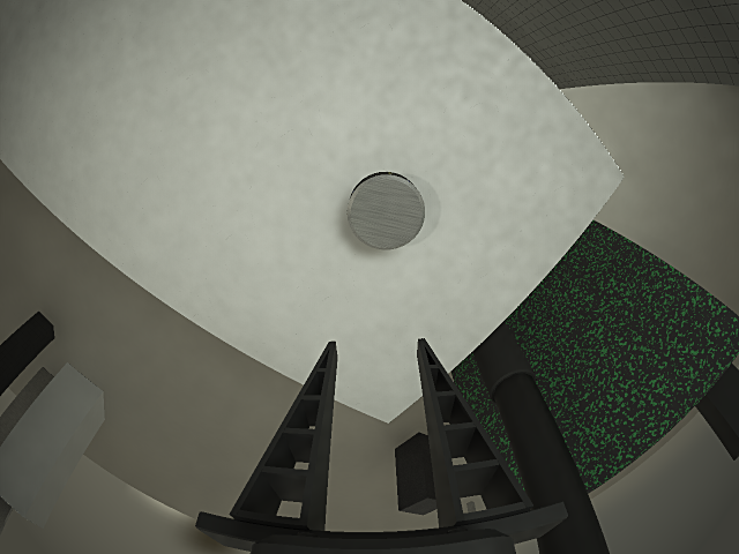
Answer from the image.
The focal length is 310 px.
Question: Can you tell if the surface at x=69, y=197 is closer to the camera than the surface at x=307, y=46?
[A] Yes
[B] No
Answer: B

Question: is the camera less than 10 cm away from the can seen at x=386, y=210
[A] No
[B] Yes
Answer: A

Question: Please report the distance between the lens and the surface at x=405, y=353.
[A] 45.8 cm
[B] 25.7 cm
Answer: A

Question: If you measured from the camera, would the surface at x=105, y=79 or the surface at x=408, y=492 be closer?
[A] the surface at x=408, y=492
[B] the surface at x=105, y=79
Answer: B

